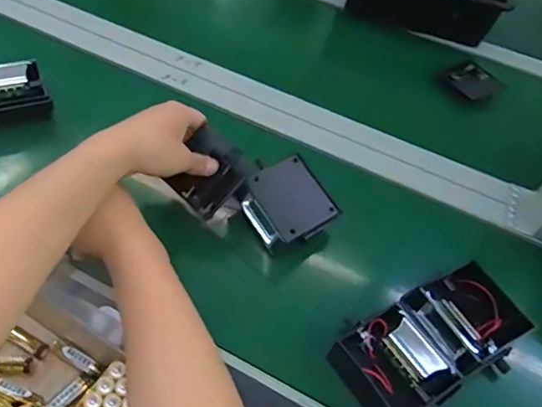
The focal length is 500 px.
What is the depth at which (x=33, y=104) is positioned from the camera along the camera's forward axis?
0.60 m

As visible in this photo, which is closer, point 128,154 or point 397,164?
point 128,154

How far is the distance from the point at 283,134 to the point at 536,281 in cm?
35.5

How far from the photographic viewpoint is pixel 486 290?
554mm

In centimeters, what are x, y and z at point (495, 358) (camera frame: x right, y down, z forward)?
(21.2, 14.6, 52.9)

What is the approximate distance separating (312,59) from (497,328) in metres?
0.71

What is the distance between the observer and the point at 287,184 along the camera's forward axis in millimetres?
572

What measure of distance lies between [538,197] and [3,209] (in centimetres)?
61.5

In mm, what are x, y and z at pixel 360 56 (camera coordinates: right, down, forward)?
(181, -304, 1049)

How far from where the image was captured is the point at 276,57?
109.5 cm

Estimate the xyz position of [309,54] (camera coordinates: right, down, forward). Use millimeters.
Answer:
(80, -321, 1080)

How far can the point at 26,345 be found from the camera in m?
0.43

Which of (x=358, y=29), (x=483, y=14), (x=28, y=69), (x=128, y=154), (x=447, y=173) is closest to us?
(x=128, y=154)

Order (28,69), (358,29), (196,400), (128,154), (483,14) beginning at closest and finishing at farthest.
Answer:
(196,400), (128,154), (28,69), (483,14), (358,29)

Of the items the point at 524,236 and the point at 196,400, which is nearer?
the point at 196,400

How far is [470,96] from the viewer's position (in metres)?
0.83

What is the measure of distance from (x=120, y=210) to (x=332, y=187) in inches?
14.35

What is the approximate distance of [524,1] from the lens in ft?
3.78

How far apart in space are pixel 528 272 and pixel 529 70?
1.314ft

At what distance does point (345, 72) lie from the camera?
1071mm

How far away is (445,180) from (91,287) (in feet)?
1.53

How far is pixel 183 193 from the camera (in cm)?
54.1

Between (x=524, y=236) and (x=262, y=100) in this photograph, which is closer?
(x=524, y=236)
